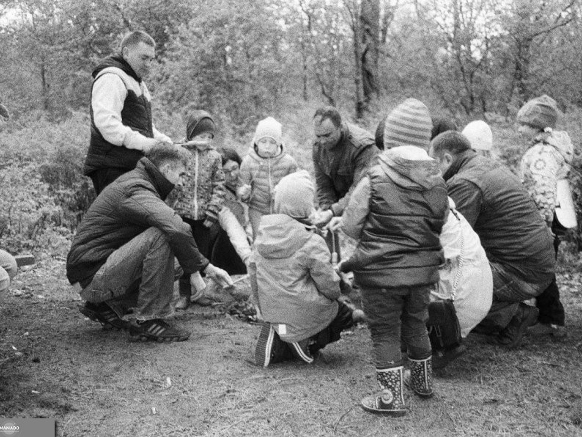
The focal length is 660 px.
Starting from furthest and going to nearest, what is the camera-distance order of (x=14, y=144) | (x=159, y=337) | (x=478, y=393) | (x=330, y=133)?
(x=14, y=144), (x=330, y=133), (x=159, y=337), (x=478, y=393)

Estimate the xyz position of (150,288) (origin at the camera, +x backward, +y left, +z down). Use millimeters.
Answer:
(-4781, 1007, 502)

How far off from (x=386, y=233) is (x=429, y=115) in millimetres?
764

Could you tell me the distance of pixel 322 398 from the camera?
3.84 m

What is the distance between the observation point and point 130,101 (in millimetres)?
5391

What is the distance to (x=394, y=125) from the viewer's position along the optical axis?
12.2ft

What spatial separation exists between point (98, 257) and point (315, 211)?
1.98 m

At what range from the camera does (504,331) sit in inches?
187

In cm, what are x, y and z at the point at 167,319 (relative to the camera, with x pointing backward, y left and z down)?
(-518, 96, 78)

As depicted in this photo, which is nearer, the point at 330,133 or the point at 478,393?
the point at 478,393

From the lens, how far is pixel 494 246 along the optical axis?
15.2 ft

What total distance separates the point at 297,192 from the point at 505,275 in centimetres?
155

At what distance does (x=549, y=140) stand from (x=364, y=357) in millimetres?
2268

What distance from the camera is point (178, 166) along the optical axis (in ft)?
16.0

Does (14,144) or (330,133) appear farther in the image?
(14,144)

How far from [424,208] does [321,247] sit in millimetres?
883

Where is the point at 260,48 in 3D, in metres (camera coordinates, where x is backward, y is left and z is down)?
(-13.26, 0.60, -3.39)

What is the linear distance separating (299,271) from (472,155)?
1.49 meters

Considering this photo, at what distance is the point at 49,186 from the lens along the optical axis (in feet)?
30.1

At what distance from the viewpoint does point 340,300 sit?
4.56 metres

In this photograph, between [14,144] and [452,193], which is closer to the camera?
[452,193]

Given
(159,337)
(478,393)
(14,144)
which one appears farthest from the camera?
(14,144)

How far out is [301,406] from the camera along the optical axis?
374 centimetres
